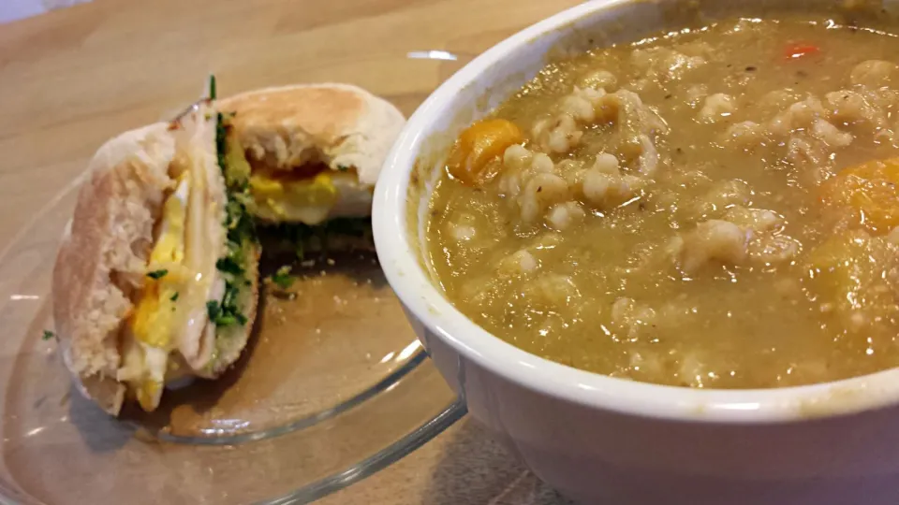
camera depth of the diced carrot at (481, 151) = 29.7 cm
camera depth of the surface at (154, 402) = 36.5 cm
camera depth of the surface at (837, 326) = 24.9 cm
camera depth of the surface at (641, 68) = 31.2 cm
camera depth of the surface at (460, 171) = 29.7 cm
